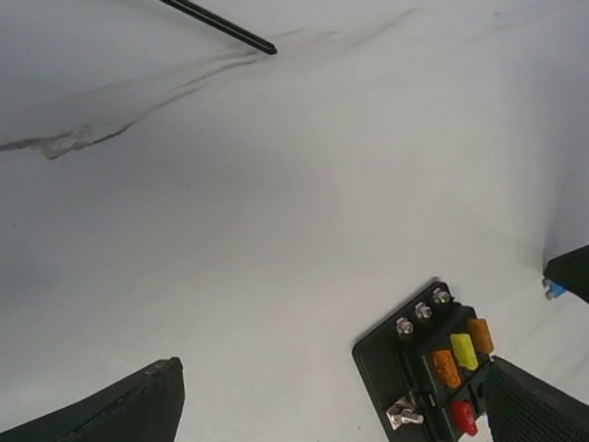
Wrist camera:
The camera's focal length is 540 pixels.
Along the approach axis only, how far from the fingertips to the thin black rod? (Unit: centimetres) 12.7 cm
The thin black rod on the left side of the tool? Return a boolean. True
